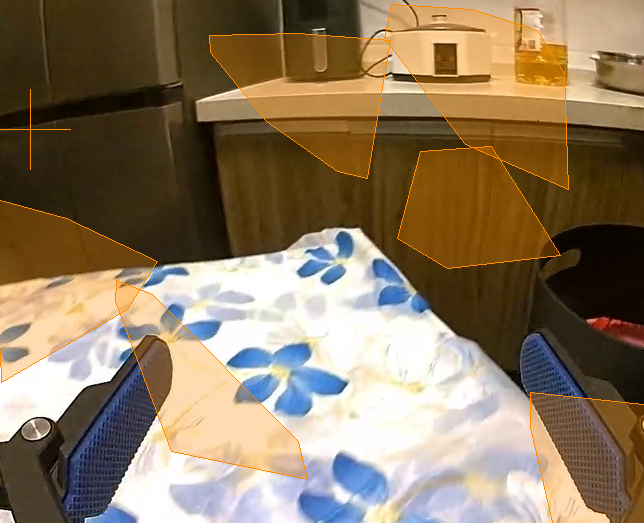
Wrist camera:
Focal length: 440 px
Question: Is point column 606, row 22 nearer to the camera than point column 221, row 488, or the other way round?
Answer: Point column 221, row 488

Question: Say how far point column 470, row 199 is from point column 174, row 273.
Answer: 0.614 m

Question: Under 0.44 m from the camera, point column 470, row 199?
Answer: No

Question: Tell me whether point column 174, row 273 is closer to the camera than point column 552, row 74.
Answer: Yes

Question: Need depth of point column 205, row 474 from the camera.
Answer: 0.255 m

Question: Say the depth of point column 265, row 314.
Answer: 0.442 m

